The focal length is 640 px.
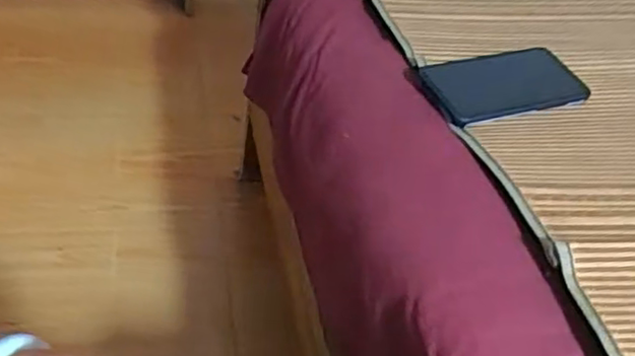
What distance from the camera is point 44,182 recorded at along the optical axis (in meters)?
1.082

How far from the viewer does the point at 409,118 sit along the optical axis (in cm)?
61.4

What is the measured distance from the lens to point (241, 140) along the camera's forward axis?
3.910 ft

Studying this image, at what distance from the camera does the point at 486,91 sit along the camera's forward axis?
2.031 ft

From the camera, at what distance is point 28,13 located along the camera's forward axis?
1469 millimetres

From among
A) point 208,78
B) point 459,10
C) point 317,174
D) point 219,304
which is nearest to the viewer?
point 317,174

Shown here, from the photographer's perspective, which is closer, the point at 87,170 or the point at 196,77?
the point at 87,170

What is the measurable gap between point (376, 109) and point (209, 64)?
78.0cm

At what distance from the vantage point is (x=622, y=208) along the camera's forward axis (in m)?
0.547

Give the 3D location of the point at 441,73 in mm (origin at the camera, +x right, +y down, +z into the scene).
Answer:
(113, -99, 625)

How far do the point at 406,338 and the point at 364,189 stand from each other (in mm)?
139

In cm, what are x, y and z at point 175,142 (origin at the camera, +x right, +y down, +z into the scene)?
(-27.0, -6.7, 117.7)

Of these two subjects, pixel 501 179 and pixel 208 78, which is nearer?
pixel 501 179

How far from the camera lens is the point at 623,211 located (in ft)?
1.790

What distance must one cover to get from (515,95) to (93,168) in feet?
2.525

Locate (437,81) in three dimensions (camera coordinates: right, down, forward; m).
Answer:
(0.108, -0.090, 0.615)

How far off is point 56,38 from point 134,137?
1.419ft

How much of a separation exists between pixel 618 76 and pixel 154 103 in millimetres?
859

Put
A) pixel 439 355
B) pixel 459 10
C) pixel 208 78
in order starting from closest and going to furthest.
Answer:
pixel 439 355 → pixel 459 10 → pixel 208 78

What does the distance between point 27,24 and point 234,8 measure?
49.7 cm

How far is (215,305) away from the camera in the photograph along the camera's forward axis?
0.959 meters

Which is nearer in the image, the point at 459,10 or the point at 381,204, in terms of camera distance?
the point at 381,204

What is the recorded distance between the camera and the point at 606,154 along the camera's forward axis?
1.945 feet
